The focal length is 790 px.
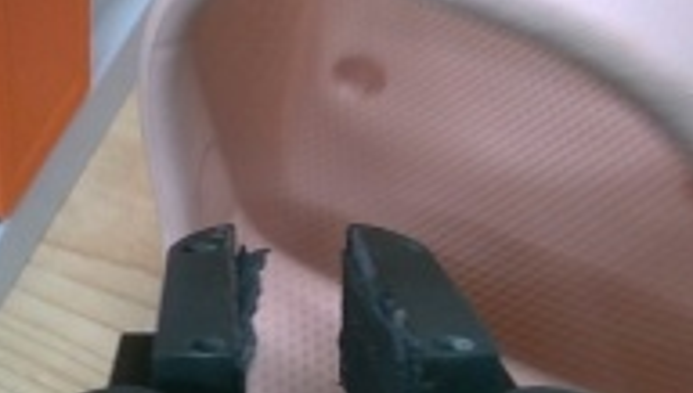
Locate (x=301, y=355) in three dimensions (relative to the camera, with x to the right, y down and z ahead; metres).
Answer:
(-0.008, 0.028, 0.138)

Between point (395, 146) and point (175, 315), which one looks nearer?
point (175, 315)

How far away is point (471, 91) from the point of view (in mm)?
161

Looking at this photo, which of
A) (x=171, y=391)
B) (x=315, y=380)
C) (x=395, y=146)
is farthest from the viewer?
(x=395, y=146)

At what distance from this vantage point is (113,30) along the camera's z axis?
0.181 meters

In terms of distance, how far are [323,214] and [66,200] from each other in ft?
0.200

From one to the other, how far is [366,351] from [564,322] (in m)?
0.064

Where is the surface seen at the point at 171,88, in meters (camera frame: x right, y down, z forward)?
(-0.024, -0.015, 0.104)

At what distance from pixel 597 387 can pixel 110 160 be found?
0.112 meters

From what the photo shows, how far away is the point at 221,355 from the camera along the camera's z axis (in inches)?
2.89

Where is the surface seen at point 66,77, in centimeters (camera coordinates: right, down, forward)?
(-6.0, -2.5, 16.2)

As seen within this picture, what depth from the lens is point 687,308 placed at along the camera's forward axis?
0.142 metres

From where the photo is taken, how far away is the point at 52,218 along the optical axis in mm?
169

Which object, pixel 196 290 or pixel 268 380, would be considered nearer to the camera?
pixel 196 290

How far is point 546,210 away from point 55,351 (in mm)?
101

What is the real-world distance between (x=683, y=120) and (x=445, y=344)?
0.106ft

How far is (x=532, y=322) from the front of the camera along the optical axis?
5.73 inches

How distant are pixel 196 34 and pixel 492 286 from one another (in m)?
0.075

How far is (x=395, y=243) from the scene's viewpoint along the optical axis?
0.102 m

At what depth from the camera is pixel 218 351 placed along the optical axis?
0.074 metres

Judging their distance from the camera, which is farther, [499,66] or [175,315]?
[499,66]

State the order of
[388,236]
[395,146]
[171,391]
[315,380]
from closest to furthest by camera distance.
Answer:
[171,391] < [388,236] < [315,380] < [395,146]

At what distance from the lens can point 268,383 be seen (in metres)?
0.134
